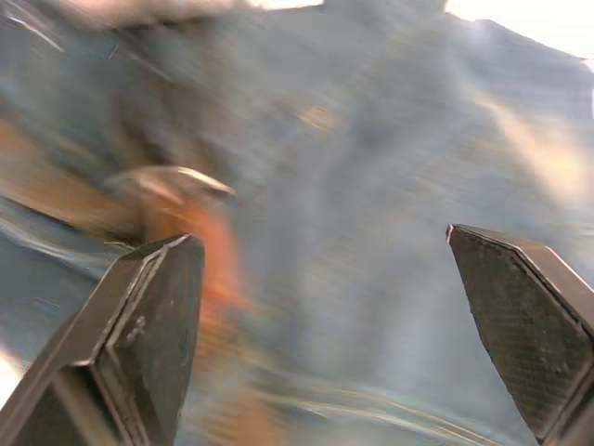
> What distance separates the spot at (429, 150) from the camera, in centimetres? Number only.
23.7
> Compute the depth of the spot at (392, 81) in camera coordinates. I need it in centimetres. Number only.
25.5
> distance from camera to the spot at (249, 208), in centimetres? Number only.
20.0
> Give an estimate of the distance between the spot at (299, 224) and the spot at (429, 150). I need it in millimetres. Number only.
102
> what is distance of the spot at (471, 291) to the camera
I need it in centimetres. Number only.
9.4
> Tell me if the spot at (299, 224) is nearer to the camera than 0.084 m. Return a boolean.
false
